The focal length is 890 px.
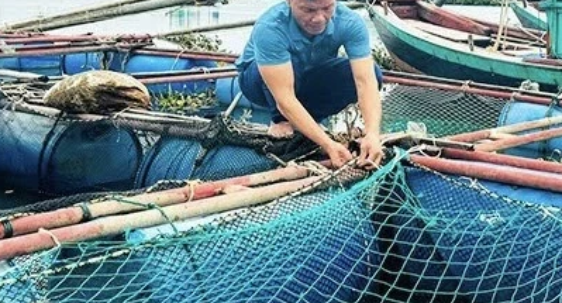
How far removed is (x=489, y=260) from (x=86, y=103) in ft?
11.4

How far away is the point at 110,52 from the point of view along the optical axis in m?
11.5

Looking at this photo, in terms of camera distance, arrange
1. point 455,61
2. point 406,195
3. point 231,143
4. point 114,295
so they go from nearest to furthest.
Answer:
point 114,295
point 406,195
point 231,143
point 455,61

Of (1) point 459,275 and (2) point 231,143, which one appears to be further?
(2) point 231,143

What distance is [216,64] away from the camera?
10885 mm

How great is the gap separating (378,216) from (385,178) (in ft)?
0.98

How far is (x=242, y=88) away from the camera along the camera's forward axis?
17.7 ft

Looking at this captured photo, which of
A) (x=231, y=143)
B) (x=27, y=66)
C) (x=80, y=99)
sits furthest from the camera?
(x=27, y=66)

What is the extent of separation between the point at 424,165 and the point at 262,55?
0.99m

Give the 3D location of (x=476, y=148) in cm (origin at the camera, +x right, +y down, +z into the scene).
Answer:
(105, -2, 471)

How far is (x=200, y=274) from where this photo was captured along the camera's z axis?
378cm

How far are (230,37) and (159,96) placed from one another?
1401 centimetres

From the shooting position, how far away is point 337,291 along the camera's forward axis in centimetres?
446

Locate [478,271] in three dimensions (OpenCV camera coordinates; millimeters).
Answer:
(999, 607, 4463)

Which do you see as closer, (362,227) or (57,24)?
(362,227)

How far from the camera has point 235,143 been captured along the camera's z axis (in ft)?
17.6

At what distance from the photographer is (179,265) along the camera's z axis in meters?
3.71

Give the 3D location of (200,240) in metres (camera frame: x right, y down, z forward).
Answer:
(-0.33, 0.36, 3.66)

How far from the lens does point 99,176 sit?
265 inches

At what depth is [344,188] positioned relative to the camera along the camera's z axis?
427 cm

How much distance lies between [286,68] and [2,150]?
359cm

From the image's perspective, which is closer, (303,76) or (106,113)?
(303,76)

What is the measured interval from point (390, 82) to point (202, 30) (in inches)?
196
